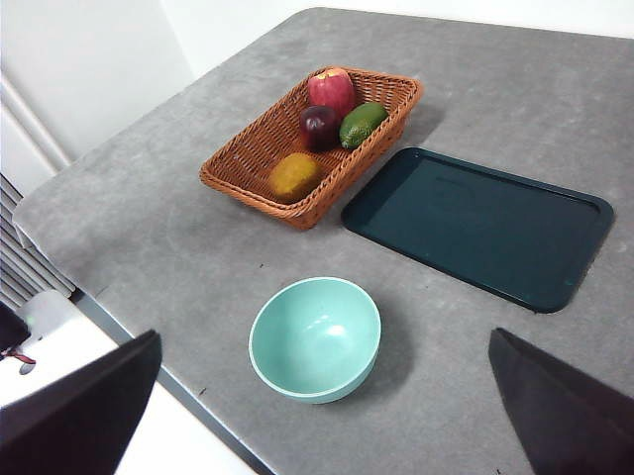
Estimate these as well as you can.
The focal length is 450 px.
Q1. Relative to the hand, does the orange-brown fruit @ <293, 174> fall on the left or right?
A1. Hmm, left.

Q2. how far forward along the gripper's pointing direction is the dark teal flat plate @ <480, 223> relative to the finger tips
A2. It's 369 millimetres.

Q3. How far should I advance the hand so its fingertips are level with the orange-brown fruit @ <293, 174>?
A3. It's 437 millimetres.

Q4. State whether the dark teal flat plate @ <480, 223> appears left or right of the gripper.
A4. From what I can see, right.

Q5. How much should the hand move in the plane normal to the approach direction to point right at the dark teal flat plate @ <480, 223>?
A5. To center the dark teal flat plate @ <480, 223> on the tool axis, the gripper moves 175 millimetres to the right and 96 millimetres down.

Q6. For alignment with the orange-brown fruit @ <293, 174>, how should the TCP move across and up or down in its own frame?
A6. Move the gripper 39 millimetres to the left and 56 millimetres down.

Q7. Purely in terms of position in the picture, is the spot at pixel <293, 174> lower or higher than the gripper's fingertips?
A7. In the picture, the spot at pixel <293, 174> appears higher than the gripper's fingertips.

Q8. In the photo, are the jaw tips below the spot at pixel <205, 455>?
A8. No.

